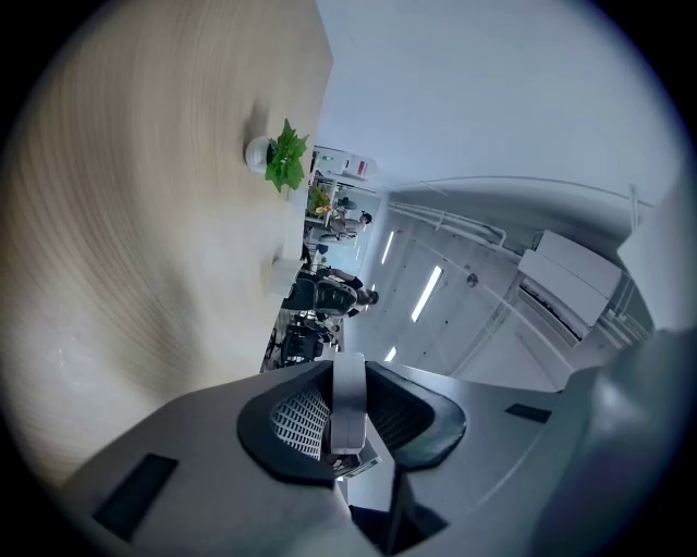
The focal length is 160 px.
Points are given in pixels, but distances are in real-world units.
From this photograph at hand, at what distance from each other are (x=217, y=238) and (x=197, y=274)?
0.210ft

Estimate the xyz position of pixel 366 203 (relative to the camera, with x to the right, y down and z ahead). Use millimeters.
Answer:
(544, -2470, 5130)

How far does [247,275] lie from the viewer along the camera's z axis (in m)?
0.35

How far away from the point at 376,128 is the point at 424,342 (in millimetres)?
4474

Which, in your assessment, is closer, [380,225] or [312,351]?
[312,351]

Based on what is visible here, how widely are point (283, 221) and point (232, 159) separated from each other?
0.34 metres

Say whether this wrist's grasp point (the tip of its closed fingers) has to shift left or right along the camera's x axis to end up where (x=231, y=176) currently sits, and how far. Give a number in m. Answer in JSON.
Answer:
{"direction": "left", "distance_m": 0.192}

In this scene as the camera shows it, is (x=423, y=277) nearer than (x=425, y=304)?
No

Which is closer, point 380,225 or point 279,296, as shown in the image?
point 279,296

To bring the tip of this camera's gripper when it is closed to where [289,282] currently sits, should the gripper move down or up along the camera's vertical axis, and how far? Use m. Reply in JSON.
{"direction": "up", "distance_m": 0.042}

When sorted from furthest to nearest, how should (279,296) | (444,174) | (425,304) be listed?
(425,304) → (444,174) → (279,296)

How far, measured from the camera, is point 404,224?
5.72m

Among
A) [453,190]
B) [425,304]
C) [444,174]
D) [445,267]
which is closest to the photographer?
[444,174]

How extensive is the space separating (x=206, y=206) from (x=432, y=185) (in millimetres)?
3242

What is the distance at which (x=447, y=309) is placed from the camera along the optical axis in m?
3.47

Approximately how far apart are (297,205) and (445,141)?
1266 millimetres

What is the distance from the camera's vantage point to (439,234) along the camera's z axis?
424.6 centimetres

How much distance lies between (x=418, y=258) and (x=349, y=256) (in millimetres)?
2400

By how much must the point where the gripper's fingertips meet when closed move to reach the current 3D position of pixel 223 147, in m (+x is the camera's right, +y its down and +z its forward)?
(-0.181, -0.234, 0.046)

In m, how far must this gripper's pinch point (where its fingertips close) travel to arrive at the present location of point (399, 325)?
5.73

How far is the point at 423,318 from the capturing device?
13.966 feet

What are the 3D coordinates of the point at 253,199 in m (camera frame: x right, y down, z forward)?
(-0.197, -0.162, 0.288)

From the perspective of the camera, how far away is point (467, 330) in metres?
2.77

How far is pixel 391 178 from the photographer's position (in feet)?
10.09

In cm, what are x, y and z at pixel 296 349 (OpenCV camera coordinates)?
(-114.7, 153.9, 330.9)

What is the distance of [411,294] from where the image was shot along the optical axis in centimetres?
509.5

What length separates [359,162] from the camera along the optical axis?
2.05 m
